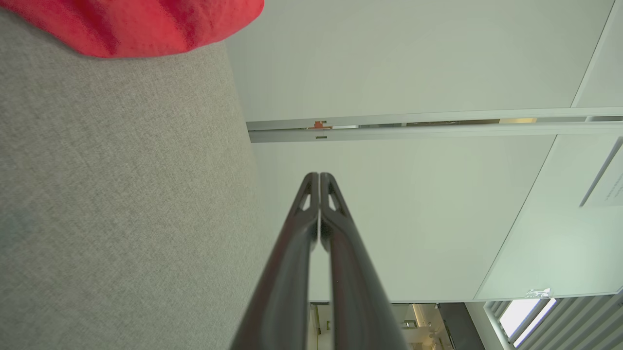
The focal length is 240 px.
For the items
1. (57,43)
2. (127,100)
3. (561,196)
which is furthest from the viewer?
(561,196)

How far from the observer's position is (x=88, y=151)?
13.9 centimetres

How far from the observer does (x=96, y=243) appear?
14.3cm

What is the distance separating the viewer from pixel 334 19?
0.581 meters

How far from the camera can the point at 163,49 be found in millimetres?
168

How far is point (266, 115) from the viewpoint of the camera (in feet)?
2.402

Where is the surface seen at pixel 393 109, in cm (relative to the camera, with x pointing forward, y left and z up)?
(68.4, -23.3, 16.2)

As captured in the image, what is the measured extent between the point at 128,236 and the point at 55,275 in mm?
47

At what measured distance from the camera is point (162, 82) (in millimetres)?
202

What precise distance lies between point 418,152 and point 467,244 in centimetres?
46.1

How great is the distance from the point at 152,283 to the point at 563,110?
3.169ft

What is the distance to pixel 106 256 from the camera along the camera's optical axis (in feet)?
0.490

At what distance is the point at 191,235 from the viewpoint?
0.236 metres

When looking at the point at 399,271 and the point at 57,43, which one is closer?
the point at 57,43

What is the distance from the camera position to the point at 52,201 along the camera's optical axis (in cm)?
12.0

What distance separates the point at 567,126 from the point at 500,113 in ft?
0.611

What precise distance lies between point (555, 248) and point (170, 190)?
127.0 centimetres

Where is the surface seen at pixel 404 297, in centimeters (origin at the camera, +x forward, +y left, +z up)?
(109.1, -42.7, -61.4)

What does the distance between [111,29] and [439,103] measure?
0.711 meters

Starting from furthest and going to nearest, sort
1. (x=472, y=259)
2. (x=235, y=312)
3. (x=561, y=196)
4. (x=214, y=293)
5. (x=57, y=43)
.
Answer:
(x=472, y=259)
(x=561, y=196)
(x=235, y=312)
(x=214, y=293)
(x=57, y=43)

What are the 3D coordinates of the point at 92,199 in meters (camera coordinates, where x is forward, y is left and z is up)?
(0.141, 0.136, -0.021)

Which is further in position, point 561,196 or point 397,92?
point 561,196

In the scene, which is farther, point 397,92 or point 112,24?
point 397,92
